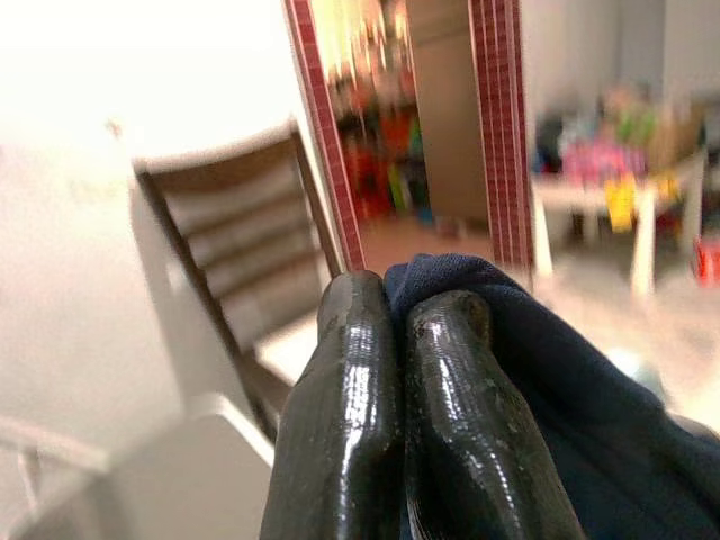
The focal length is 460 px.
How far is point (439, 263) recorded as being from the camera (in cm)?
9.3

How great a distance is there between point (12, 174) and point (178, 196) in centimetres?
28.8

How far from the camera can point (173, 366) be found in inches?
42.39

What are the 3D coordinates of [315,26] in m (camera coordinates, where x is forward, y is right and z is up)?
(1.118, -0.123, 0.606)

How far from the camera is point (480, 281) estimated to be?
9.3cm

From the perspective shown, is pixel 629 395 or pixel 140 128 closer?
pixel 629 395

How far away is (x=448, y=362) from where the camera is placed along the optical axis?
0.214ft

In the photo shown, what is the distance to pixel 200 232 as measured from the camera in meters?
1.029

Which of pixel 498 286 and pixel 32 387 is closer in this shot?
pixel 498 286

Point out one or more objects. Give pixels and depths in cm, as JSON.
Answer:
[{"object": "navy garment", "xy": [539, 370], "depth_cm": 9.8}]

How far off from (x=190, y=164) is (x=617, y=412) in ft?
3.385

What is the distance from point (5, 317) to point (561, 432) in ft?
3.432

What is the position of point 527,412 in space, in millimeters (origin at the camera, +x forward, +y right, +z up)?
(62, 22, -19)

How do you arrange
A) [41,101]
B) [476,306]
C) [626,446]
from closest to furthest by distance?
1. [476,306]
2. [626,446]
3. [41,101]

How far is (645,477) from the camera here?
10.4 centimetres

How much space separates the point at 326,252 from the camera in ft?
3.837

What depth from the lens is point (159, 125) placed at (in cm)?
97.2

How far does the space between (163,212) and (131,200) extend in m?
0.071
